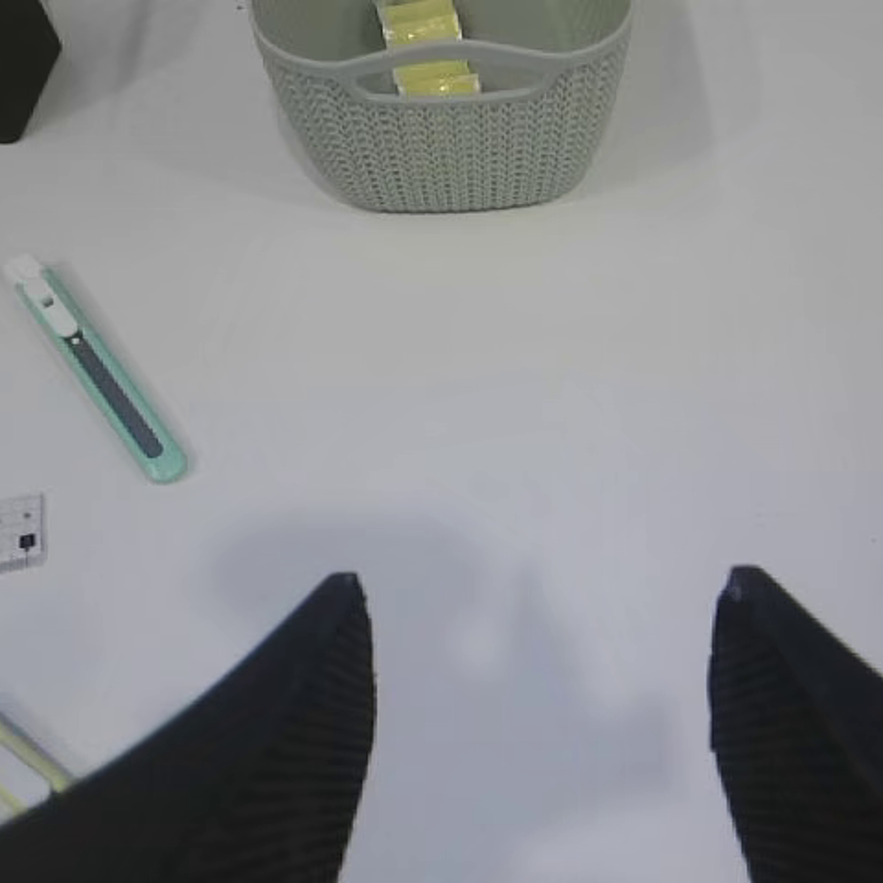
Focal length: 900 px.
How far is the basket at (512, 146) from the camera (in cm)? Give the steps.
Real size ≈ 13.2 cm
Opposite edges: (282, 105), (611, 105)
Apparent size = 611 − 282 = 329 px
Distance = focal length × real size ÷ apparent size = 900 × 13.2 ÷ 329 = 36.1 cm
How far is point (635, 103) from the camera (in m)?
0.457
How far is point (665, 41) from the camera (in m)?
0.481
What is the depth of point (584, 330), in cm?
38.3
